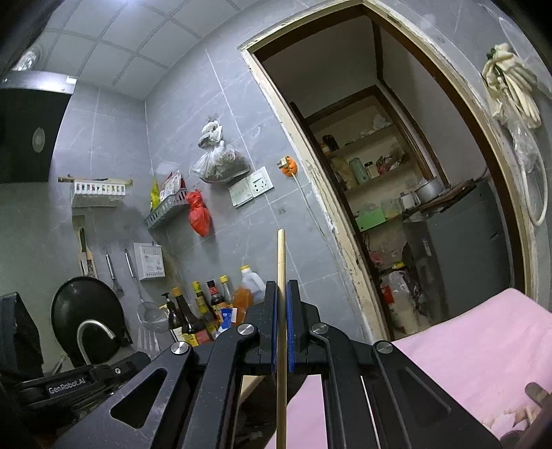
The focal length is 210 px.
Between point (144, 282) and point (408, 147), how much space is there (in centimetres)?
214.0

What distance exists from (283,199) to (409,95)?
1.397 metres

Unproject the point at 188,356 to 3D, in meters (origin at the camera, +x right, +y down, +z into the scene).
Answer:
(-0.031, 0.043, 0.061)

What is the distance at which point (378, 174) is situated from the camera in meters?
1.717

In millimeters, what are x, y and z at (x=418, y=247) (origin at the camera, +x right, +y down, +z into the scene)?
(833, 86, 1054)

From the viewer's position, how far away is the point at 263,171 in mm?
722

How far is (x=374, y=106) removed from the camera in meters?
1.655

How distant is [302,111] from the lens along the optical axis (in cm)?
182.3

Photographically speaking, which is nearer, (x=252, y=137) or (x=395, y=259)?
(x=252, y=137)

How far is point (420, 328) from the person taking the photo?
1250 millimetres

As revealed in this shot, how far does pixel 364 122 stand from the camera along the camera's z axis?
1.739 m

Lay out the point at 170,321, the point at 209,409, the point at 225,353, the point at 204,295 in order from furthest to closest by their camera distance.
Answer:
the point at 204,295 → the point at 170,321 → the point at 225,353 → the point at 209,409

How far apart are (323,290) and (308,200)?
29.7cm

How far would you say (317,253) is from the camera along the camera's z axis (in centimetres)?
67.4

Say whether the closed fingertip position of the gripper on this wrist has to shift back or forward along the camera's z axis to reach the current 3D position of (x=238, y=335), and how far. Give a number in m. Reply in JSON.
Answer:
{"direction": "back", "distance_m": 0.056}

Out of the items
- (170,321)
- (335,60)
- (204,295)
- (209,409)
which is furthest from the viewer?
(335,60)

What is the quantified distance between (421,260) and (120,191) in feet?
5.240

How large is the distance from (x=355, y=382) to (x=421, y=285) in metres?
1.614

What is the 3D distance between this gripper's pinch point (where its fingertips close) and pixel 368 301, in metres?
0.603

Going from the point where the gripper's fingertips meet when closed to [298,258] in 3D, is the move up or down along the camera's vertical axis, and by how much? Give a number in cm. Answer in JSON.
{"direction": "down", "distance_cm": 4.7}

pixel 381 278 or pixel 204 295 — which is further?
pixel 381 278

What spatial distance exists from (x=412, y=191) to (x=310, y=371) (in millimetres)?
2015

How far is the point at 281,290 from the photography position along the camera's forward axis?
0.114m

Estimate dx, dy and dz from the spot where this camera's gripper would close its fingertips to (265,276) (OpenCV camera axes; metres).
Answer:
(-0.046, 0.119, 0.623)

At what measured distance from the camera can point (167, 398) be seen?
0.042m

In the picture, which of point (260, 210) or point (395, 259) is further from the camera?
point (395, 259)

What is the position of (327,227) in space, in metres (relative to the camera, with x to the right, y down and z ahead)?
(0.158, -0.018, 0.658)
